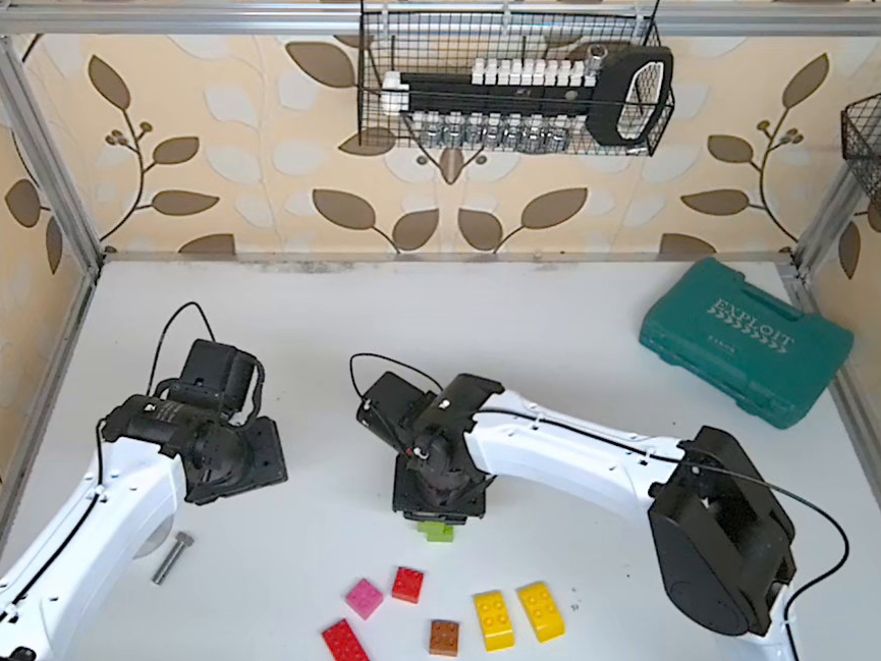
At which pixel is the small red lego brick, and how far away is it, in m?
(406, 584), 0.871 m
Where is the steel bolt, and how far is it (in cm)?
(180, 540), 91.5 cm
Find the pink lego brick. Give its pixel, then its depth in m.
(365, 599), 0.865 m
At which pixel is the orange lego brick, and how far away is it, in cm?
(443, 636), 83.5 cm
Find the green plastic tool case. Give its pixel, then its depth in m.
(753, 347), 1.051 m
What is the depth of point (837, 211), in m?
1.159
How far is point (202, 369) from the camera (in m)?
0.655
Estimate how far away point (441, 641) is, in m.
0.834
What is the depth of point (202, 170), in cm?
113.0
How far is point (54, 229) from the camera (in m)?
1.176
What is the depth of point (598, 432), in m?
0.586
